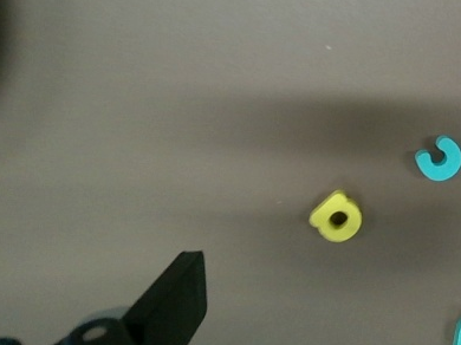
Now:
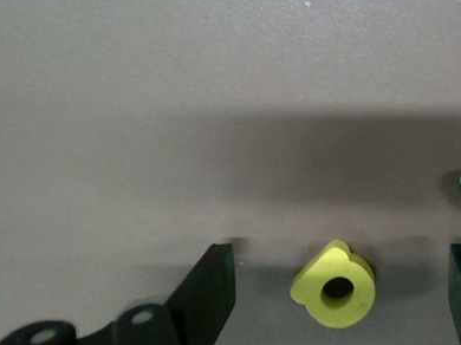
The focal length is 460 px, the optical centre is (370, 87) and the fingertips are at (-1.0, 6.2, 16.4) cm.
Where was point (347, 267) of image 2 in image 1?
[345, 206]
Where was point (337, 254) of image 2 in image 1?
[339, 198]
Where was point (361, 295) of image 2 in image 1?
[352, 222]
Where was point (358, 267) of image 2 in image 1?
[351, 206]
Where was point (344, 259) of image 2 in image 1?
[343, 201]
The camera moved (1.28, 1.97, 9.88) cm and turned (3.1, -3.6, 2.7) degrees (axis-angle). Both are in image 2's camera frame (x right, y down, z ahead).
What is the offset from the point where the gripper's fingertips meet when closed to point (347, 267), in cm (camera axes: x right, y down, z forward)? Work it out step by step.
Match in image 1: (345, 206)
Lens distortion: small
Corrected for the turn = (345, 206) rotated by (-3.1, 3.6, -2.7) degrees = (380, 233)
Parallax in y = 233 − 267 = -34 px
Pixels from centre = 233 − 87 = 146 px
Depth = (focal length × move down − pixels from centre × move ahead) / parallax = (460 × 1.97 − 146 × 9.88) / (-34) = (906.2 − 1442.48) / (-34) = -536.28 / (-34) = 15.8 cm
Right of the camera = (x − centre x) × depth / focal length = (347 − 370) × 15.8 / 460 = -0.8 cm
Down from the camera = (y − centre y) × depth / focal length = (267 − 87) × 15.8 / 460 = 6.2 cm
From the fingertips = (right, down, depth) − fingertips = (-0.8, 6.2, 15.8) − (-1.0, 6.2, 16.4) = (0.2, 0.0, -0.6) cm
Is that point where the fingertips would close? yes
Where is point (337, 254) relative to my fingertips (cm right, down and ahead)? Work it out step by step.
Match in image 1: (339, 198)
Lens distortion: small
Corrected for the turn = (339, 198) rotated by (-3.1, 3.6, -2.7) degrees = (374, 225)
Parallax in x = 374 − 337 = 37 px
Pixels from centre = 374 − 370 = 4 px
Depth = (focal length × move right − pixels from centre × move ahead) / parallax = (460 × 1.28 − 4 × 9.88) / 37 = (588.8 − 39.52) / 37 = 549.28 / 37 = 14.8 cm
Right of the camera = (x − centre x) × depth / focal length = (337 − 370) × 14.8 / 460 = -1.1 cm
Down from the camera = (y − centre y) × depth / focal length = (254 − 87) × 14.8 / 460 = 5.4 cm
From the fingertips = (right, down, depth) − fingertips = (-1.1, 5.4, 14.8) − (-1.0, 6.2, 16.4) = (-0.1, -0.8, -1.6) cm
Is that point where the fingertips would close? yes
